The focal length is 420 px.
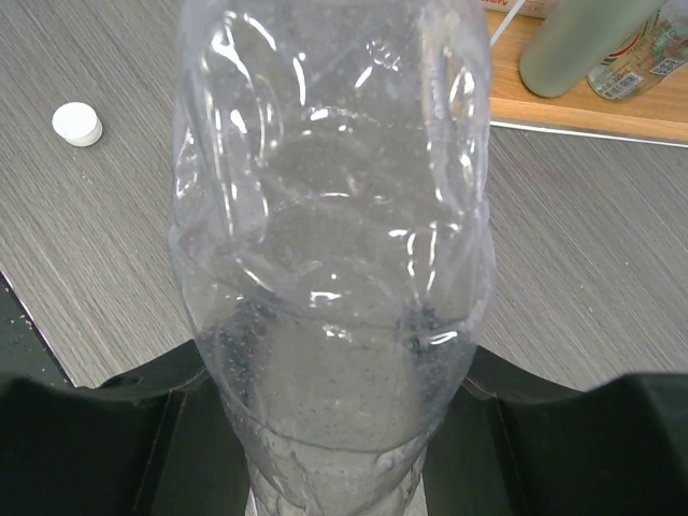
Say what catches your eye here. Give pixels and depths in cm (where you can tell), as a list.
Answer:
- clear ribbed plastic bottle (333, 215)
- grey wood-grain table (602, 247): 39.3 cm
- small round white plastic cap (77, 123): 31.6 cm

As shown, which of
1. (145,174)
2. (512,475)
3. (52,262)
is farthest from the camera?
(145,174)

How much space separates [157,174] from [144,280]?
85 millimetres

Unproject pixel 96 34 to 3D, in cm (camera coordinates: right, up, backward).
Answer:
(-21.0, 18.7, -35.0)

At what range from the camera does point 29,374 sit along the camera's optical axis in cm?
28.5

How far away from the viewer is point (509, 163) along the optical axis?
395 mm

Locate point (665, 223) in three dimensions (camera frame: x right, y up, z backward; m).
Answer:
(0.318, 0.034, -0.414)

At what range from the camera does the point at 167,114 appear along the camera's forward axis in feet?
1.13

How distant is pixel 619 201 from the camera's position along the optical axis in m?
0.41

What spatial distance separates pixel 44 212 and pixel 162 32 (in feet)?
0.59

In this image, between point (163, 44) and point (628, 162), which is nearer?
point (163, 44)

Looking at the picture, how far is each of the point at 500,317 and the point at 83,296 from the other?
1.076 ft

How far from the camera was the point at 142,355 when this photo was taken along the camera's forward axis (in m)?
0.30

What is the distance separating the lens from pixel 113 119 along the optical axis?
33.6 centimetres

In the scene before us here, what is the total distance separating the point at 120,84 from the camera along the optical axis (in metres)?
0.34

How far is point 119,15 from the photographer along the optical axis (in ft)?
1.18

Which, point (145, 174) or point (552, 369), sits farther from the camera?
point (552, 369)

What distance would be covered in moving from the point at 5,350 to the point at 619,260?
50.7cm
